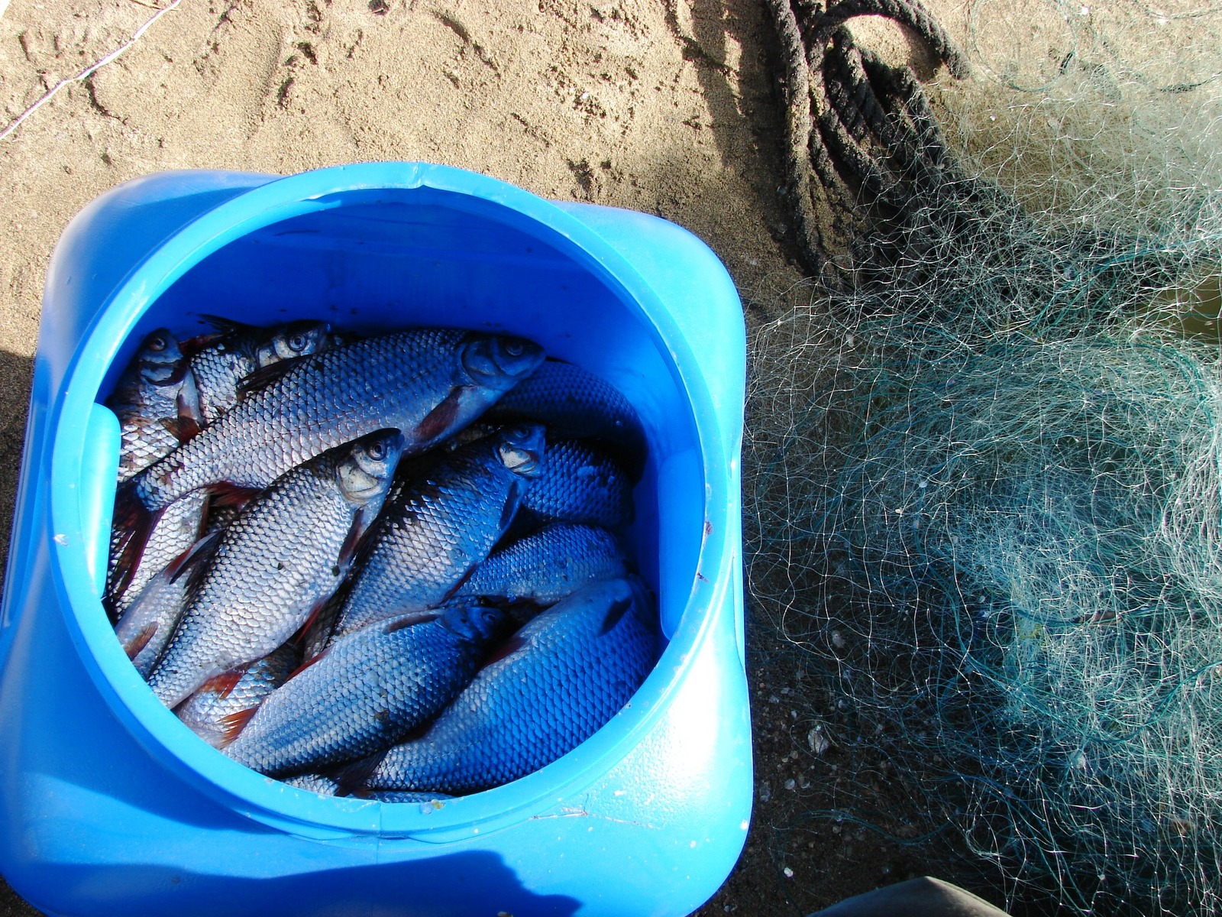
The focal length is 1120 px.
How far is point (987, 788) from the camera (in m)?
0.833
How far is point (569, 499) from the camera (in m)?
0.725
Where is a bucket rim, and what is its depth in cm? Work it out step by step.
Pixel: (164, 720)
Edge pixels: (335, 168), (399, 833)
Span in pixels = sqrt((399 - 335)^2 + (833 - 168)^2) = 668 px
Actual span ≈ 30.3 cm
Distance = focal length * actual span / span in pixels = 1120 * 30.3 / 668 = 50.8 cm
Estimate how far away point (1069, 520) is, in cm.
82.2
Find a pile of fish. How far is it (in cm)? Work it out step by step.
Pixel: (378, 552)
Edge pixels: (119, 478), (657, 635)
Span in pixels = sqrt((657 - 119)^2 + (635 - 478)^2) = 560 px
Actual span ≈ 33.4 cm
Distance = focal length * actual span / span in pixels = 1120 * 33.4 / 560 = 66.8 cm
